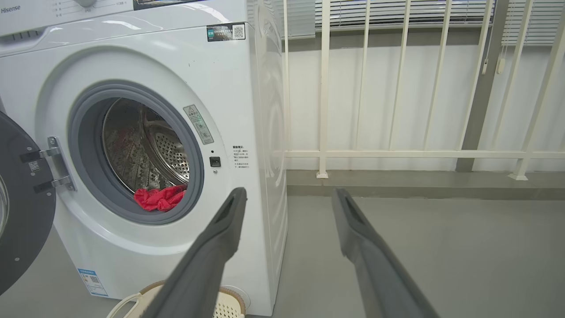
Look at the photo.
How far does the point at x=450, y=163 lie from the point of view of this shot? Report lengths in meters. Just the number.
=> 1.402
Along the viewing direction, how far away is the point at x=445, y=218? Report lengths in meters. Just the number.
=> 1.027
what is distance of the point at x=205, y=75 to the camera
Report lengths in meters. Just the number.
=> 0.388
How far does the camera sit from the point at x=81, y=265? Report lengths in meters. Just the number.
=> 0.629
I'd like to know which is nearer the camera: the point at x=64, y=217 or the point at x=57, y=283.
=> point at x=64, y=217
